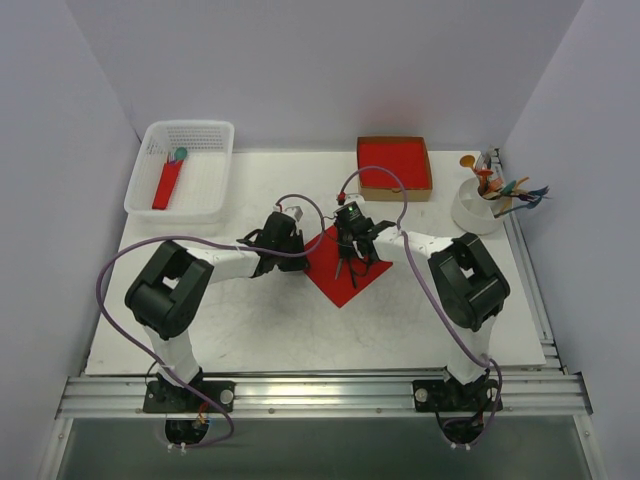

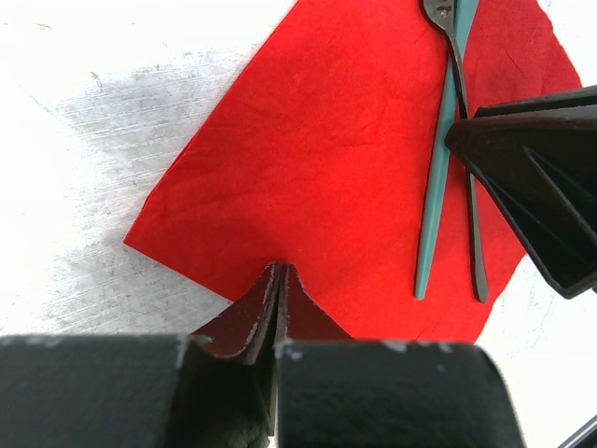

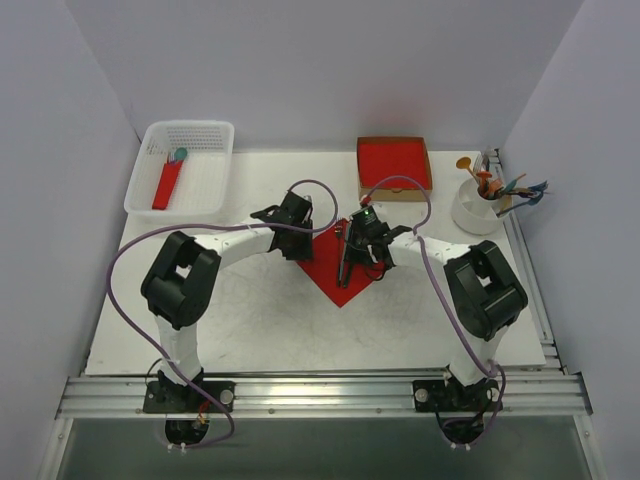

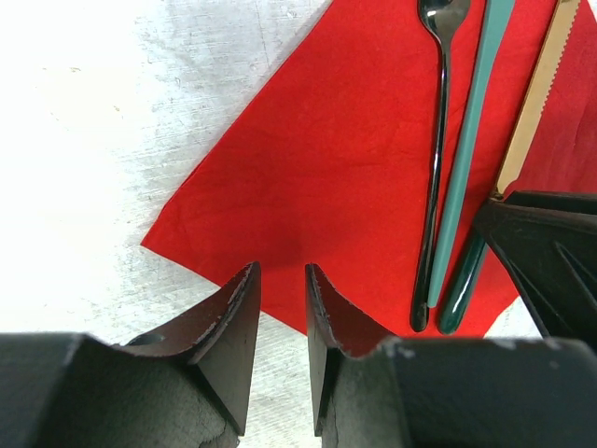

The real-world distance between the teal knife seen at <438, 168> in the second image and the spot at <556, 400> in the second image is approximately 269 mm.
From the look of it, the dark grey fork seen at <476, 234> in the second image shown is 200 mm from the camera.
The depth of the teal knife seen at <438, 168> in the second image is 174 mm.
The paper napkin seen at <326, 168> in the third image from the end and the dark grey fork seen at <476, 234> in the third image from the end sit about 103 mm from each other.
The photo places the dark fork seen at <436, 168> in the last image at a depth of 168 mm.
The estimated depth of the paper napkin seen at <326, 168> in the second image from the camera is 150 mm.
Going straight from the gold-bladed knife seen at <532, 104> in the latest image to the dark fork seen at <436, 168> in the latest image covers 56 mm.
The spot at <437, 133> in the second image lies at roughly 171 mm from the camera.
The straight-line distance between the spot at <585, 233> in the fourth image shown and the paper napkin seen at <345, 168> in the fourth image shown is 92 mm.
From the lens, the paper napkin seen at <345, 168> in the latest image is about 157 mm away.
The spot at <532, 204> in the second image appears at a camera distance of 138 mm.
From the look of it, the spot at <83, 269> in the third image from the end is 121 mm from the camera.
